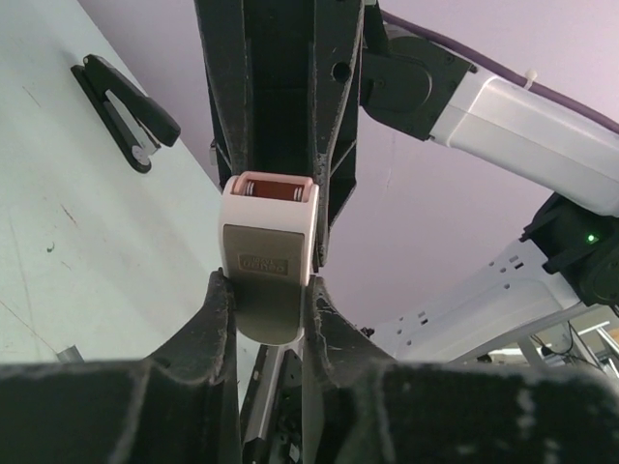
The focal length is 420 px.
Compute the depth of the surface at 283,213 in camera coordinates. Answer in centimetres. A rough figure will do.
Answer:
Around 12 centimetres.
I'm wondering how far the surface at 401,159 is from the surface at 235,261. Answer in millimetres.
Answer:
Around 618 millimetres.
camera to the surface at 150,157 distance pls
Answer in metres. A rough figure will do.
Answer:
Around 0.54 metres.
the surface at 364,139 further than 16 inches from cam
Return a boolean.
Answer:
True
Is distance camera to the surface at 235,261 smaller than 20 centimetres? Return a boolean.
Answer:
True
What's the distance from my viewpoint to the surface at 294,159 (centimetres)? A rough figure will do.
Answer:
Around 18 centimetres.
